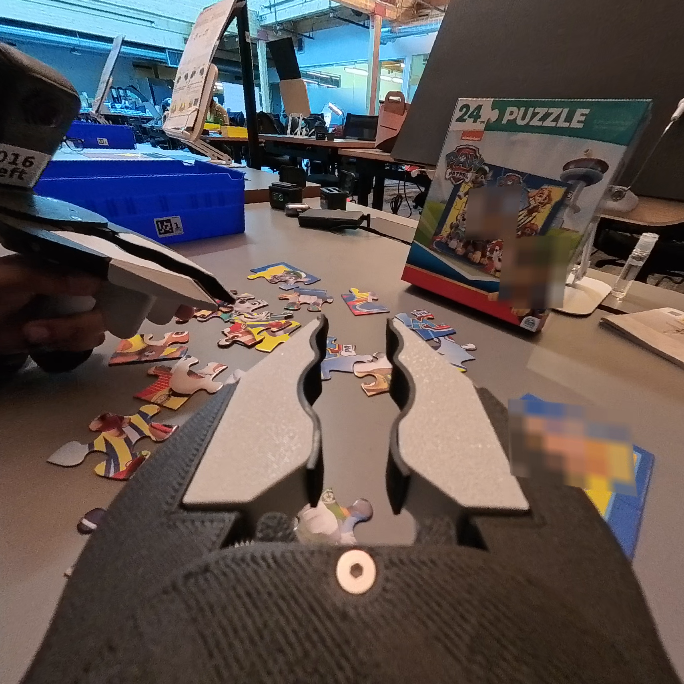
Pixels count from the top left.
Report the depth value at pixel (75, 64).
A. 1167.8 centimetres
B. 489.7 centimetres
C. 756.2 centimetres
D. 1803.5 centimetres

B.

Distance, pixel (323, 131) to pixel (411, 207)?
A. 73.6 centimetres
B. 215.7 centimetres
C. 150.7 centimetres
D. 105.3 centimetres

D.

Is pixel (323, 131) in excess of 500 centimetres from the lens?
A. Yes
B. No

B.

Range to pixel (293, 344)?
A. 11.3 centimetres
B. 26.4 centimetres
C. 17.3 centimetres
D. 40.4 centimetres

A.

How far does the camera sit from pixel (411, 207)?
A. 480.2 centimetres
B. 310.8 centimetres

B.

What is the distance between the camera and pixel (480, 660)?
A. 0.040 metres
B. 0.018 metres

A.

